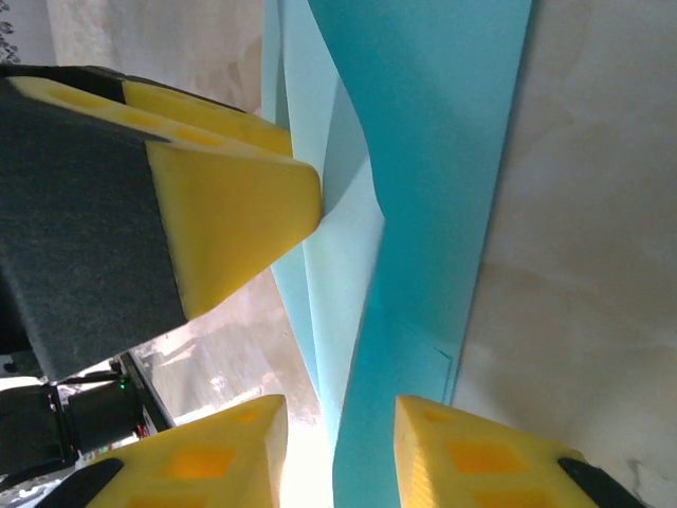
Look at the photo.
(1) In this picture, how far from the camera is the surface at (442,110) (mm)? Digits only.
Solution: 92
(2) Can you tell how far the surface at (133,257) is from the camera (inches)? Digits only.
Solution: 3.0
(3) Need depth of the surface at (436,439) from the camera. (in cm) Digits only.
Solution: 7.0
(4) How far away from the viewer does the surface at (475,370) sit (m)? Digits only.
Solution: 0.098
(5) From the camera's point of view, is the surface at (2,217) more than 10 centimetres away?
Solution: nope
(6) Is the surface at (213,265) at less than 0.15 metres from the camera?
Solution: yep
